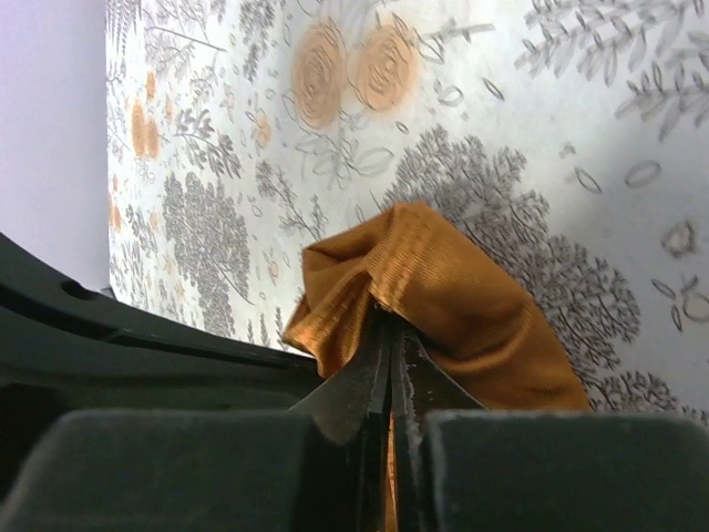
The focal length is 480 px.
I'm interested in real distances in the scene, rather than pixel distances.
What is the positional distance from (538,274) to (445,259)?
0.081ft

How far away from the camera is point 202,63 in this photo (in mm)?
284

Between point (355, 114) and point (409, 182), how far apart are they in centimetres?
3.8

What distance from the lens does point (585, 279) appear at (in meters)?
0.109

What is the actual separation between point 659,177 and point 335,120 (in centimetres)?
12.0

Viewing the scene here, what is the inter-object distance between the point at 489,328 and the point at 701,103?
6.5cm

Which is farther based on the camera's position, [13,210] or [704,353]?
[13,210]

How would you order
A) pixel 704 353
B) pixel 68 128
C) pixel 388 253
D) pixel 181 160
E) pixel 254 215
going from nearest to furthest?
pixel 704 353
pixel 388 253
pixel 254 215
pixel 181 160
pixel 68 128

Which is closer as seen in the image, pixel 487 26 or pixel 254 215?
pixel 487 26

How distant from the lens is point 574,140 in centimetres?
10.8

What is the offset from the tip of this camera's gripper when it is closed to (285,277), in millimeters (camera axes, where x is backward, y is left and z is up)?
(-82, 44, 14)

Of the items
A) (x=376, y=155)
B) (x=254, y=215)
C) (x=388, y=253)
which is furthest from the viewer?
(x=254, y=215)

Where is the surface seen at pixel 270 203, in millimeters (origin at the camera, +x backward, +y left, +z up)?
(-234, 40, 30)

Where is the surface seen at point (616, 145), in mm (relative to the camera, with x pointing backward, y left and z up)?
(-100, -57, 26)

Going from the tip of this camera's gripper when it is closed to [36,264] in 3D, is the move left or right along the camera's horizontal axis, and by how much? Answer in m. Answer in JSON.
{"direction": "left", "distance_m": 0.097}

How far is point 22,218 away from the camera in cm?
55.0

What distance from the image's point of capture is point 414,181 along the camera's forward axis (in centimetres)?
15.2

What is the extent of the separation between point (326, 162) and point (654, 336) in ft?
0.436

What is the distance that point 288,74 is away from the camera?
0.682ft

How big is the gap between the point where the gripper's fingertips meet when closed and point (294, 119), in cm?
10.8

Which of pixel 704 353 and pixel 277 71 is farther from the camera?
pixel 277 71

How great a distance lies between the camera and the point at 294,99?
8.10 inches

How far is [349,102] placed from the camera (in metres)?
0.175

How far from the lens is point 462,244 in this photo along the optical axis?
0.397ft

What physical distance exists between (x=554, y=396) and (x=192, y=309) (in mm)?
289

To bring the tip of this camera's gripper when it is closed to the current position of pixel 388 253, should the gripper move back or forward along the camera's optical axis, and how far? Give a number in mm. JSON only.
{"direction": "back", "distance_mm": 26}

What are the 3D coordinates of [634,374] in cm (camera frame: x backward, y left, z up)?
(-10.2, -6.3, -2.4)
